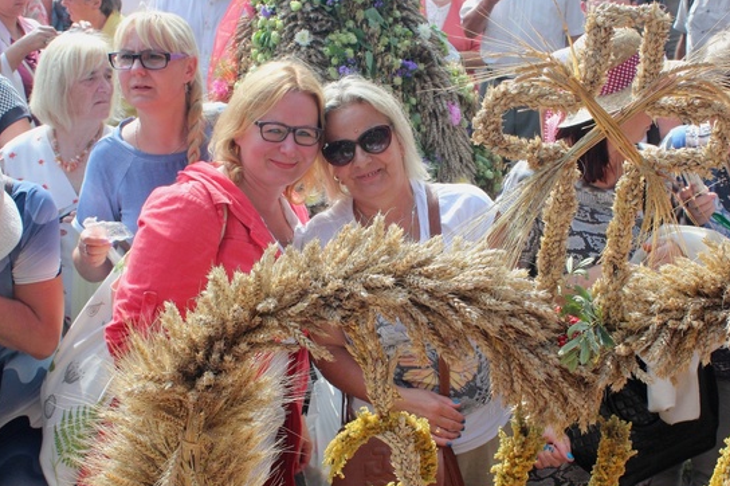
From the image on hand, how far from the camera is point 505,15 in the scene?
16.2ft

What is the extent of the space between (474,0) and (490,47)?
955mm

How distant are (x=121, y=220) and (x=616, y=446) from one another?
200cm

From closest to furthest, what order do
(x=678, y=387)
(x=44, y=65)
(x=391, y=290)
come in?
1. (x=391, y=290)
2. (x=678, y=387)
3. (x=44, y=65)

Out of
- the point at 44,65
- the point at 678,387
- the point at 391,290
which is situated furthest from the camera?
the point at 44,65

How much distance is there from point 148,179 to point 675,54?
299 centimetres

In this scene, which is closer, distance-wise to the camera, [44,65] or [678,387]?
[678,387]

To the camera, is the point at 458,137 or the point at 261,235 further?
the point at 458,137

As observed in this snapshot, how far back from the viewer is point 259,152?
2.40 m

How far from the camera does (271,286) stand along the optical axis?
4.82 ft

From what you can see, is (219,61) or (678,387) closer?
(678,387)

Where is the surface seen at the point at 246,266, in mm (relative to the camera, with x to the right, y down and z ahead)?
(-281, 56, 2242)

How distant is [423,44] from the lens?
3.71 m

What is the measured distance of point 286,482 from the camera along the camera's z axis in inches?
86.9

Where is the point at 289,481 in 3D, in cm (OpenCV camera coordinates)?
(-18, 56, 221)

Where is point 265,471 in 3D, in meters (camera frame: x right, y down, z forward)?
(-0.18, 0.41, 1.70)

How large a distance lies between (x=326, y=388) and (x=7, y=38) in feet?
11.0

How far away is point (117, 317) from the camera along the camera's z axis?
223 cm

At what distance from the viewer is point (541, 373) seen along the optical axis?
1.45m

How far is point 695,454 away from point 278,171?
1317mm

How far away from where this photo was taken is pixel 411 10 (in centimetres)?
379

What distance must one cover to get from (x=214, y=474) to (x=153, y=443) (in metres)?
0.11

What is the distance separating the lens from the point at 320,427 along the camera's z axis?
2.62 m
